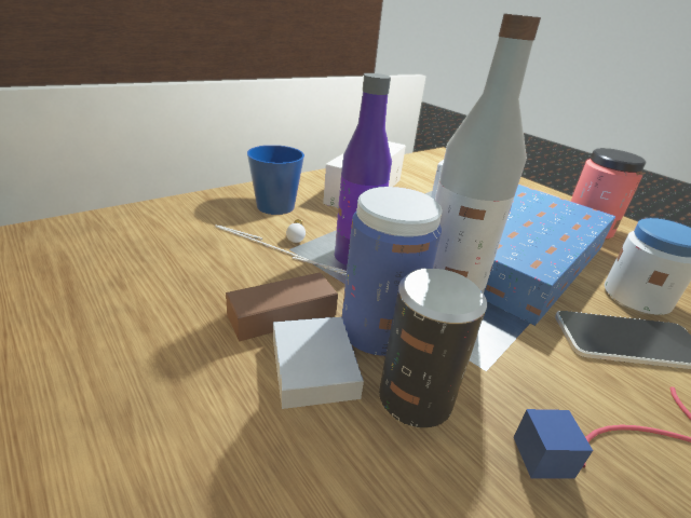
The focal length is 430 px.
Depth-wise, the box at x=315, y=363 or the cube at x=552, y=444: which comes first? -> the cube
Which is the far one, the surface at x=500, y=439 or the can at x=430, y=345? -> the surface at x=500, y=439
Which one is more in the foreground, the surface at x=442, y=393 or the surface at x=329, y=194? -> the surface at x=442, y=393
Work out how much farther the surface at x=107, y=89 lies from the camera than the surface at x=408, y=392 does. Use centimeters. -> ~32.9 centimetres
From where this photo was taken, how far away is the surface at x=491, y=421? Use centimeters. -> ~36.9 centimetres
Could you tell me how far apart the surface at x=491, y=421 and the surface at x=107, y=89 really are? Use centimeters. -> ~70.9 centimetres
